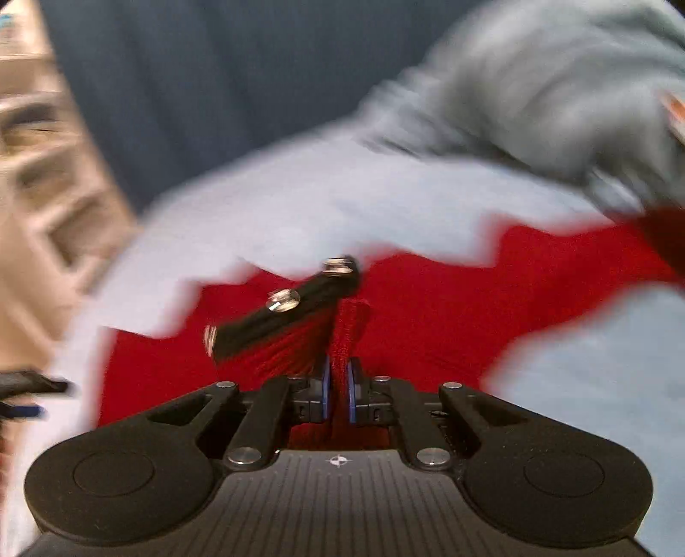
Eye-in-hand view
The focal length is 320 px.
Determine whether the surface at (312, 93) is positioned farther from the camera than the red garment at (450, 309). Return a boolean.
Answer: true
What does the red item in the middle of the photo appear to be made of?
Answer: Fabric
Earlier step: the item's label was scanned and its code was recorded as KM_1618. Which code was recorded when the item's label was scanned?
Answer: The recorded code was KM_1618.
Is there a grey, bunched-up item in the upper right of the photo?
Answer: Yes, there is.
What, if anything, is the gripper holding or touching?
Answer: A fold of red fabric
distance from camera to the surface at (539, 169), in cm? Digits only.
Answer: 41.5
Depth to the surface at (609, 265), please. Answer in cm. Digits only.
Answer: 21.8
